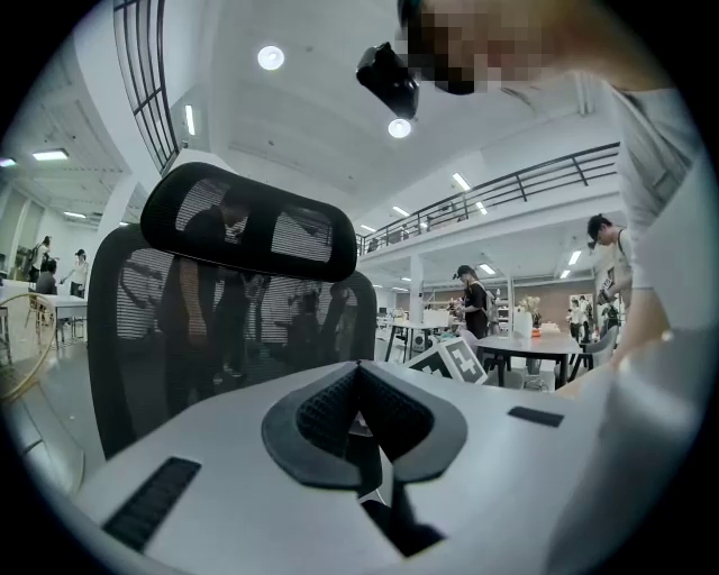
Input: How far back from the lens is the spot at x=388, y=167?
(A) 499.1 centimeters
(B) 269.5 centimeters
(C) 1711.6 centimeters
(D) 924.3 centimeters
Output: (A)
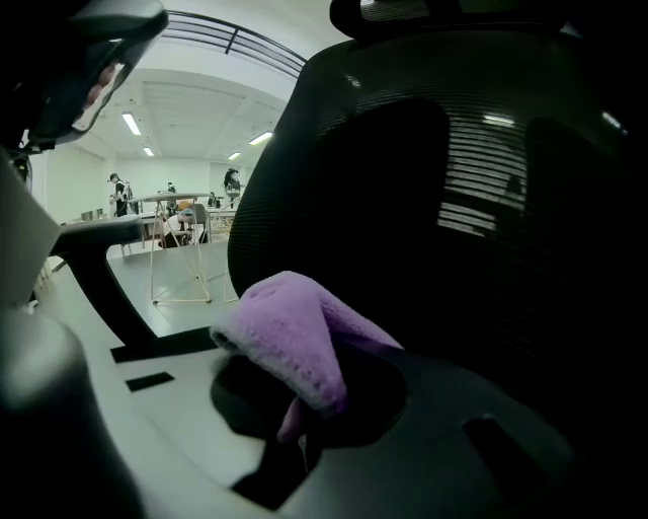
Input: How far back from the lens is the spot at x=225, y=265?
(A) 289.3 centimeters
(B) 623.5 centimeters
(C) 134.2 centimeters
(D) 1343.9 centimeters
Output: (C)
